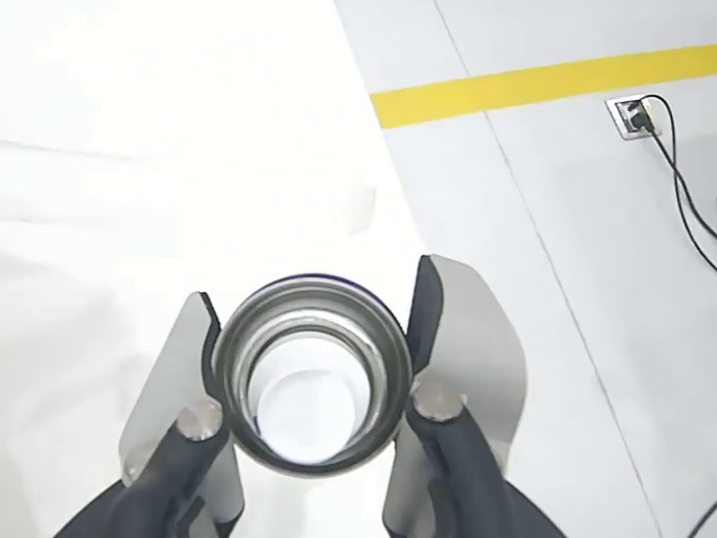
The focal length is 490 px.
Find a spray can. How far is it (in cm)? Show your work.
Position in the image: (391, 389)
Edges: (264, 287), (364, 462)
Apparent size = √((364 - 264)² + (462 - 287)²) = 202 px
Real size ≈ 3.9 cm
Distance = focal length · real size / apparent size = 490 · 3.9 / 202 = 9.5 cm
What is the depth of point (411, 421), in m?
0.08
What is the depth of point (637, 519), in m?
0.85
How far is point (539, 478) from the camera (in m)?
0.86
